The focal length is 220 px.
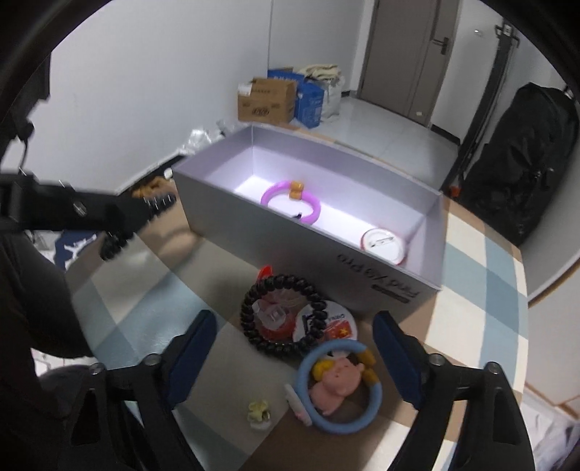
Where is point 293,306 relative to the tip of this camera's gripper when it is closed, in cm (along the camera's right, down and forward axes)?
(-0.3, -0.3, 0.6)

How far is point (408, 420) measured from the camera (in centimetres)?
10.0

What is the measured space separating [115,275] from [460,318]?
295 millimetres

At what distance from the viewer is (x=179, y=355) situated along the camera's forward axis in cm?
6.6

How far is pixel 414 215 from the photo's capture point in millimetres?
170

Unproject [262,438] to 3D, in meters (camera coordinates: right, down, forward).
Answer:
(-0.019, 0.106, 0.093)

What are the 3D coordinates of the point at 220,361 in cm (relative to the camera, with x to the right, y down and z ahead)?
(-4.6, 6.7, 11.9)

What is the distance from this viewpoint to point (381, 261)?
99mm

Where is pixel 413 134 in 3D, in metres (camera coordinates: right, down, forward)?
(0.998, -1.001, 1.522)

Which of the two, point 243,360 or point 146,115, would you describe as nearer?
point 243,360

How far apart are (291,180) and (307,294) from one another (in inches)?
4.80

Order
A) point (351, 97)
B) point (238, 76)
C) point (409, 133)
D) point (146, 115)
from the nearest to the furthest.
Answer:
point (146, 115) < point (238, 76) < point (409, 133) < point (351, 97)

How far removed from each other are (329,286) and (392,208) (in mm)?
96

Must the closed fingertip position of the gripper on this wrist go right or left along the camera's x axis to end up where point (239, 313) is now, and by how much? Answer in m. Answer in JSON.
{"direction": "left", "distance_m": 0.039}

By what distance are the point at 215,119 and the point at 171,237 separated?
104.8 cm

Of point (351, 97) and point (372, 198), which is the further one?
point (351, 97)

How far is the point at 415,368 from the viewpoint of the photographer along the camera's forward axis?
0.06m

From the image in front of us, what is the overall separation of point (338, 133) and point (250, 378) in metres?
1.45

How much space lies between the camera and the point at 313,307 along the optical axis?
0.12 m

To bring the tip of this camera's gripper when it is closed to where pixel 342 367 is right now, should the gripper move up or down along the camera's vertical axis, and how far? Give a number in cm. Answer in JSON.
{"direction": "down", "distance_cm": 2.6}

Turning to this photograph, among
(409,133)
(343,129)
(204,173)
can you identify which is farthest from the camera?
(409,133)

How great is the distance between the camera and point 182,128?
0.81 meters

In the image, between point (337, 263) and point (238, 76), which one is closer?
point (337, 263)

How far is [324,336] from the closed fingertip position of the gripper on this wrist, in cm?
2.2

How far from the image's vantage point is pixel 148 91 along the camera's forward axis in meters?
0.56

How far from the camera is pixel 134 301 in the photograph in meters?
0.13

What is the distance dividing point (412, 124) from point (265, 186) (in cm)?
221.5
